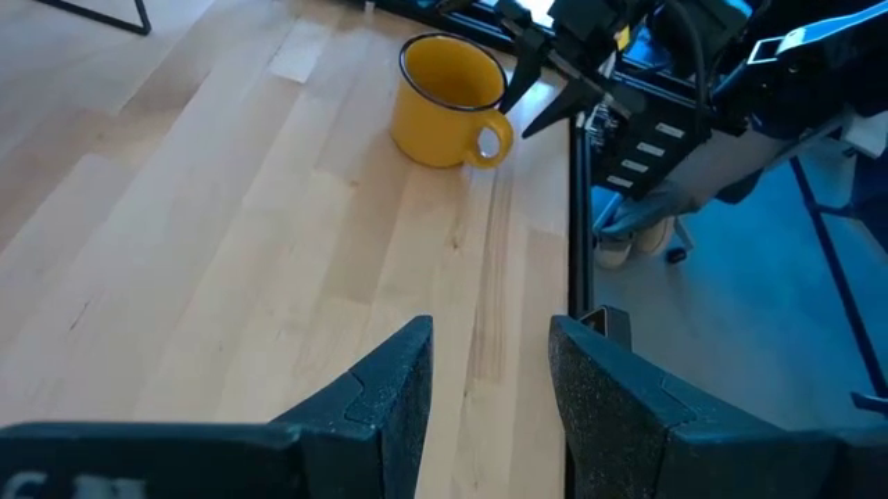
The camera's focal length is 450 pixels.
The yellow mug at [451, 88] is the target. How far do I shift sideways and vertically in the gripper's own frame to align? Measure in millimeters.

Left 8 mm, up 59 mm

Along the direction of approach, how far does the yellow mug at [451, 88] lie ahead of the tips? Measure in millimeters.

Around 445 mm

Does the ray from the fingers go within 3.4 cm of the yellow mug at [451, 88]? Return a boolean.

False

